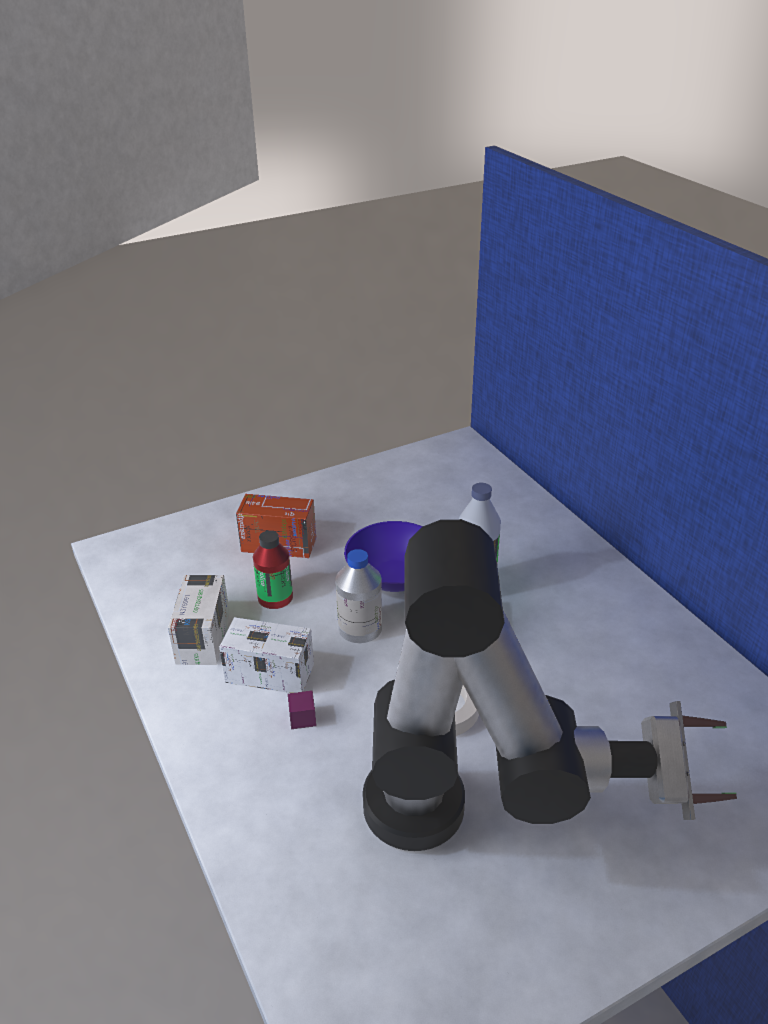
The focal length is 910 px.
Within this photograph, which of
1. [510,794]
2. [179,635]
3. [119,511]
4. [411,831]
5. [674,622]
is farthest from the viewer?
[119,511]

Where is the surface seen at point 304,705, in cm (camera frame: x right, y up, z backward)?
(-10.9, -26.4, -124.4)

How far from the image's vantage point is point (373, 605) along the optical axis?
1355 mm

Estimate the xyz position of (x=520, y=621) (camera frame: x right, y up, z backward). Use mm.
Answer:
(214, -171, -1425)

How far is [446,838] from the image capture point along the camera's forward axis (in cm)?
110.4

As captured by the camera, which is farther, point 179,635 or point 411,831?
point 179,635

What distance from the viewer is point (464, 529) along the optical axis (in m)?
0.934

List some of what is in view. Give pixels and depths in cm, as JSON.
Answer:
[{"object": "box", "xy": [199, 620], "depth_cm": 132.3}]

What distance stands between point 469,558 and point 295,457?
8.804ft

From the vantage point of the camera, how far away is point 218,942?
1.973 meters

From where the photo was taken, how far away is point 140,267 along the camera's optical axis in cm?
515.2

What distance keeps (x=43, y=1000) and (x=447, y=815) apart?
50.13 inches

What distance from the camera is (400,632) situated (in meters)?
1.408

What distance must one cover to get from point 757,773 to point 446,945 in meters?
0.476

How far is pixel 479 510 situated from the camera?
1.375 metres

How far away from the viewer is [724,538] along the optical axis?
133.6 cm

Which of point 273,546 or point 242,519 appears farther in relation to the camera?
point 242,519

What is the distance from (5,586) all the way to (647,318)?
2321 mm
